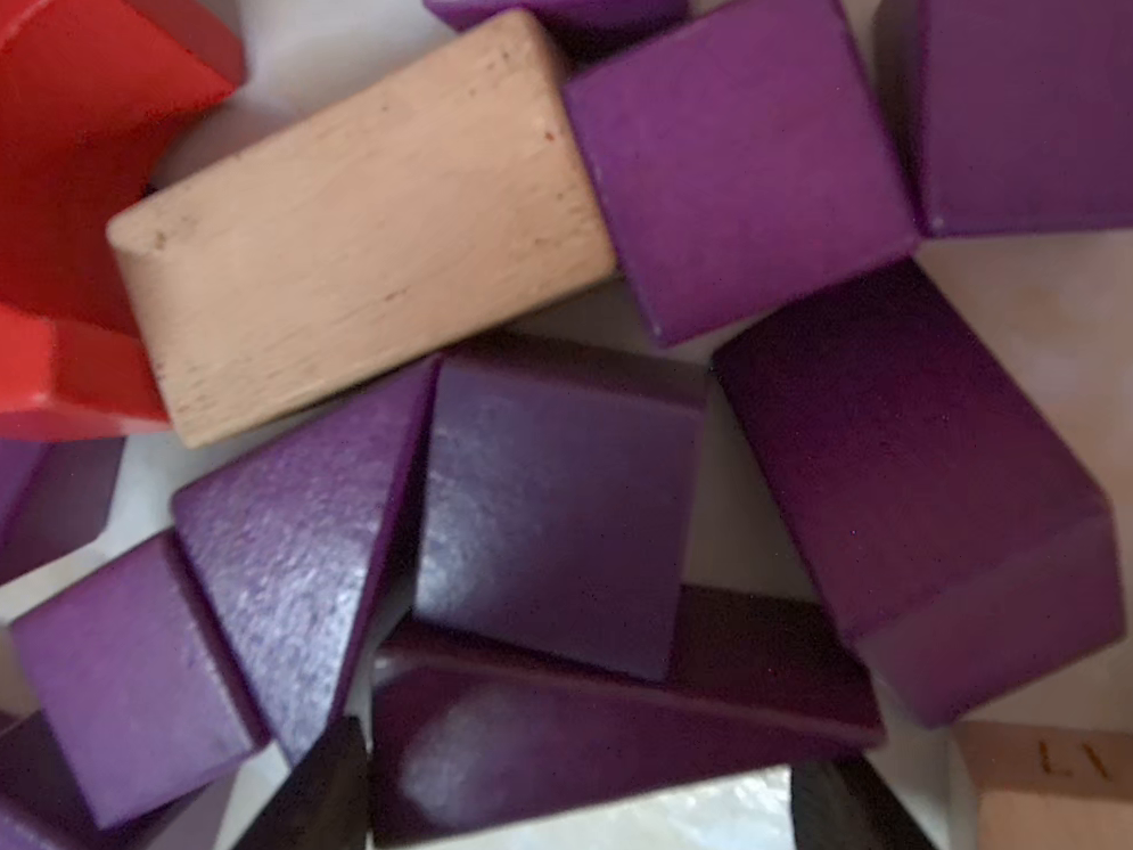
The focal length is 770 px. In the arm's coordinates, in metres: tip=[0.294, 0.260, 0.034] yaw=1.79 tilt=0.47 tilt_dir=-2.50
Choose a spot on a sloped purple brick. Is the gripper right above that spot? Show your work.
Sloped purple brick: pixel (609, 728)
Spot straight below the gripper: (575, 763)
Error right in the image ≈ 0.005 m
Error up in the image ≈ 0.010 m
Image right, in the arm's axes = (cos(yaw), sin(yaw)) = (cos(1.79), sin(1.79)) = (-0.217, 0.976)
Image up, in the arm's axes = (-sin(yaw), cos(yaw)) = (-0.976, -0.217)
Move = error right · image right + error up · image up = 0.005 · (-0.217, 0.976) + 0.010 · (-0.976, -0.217) = (-0.011, 0.003) m
Goal = tip + move = (0.294, 0.260) + (-0.011, 0.003) = (0.283, 0.263) m
Distance to move = √((-0.011)² + 0.003²) = 0.011 m
Lined up (within 0.02 m)? 0.011 < 0.02, so yes
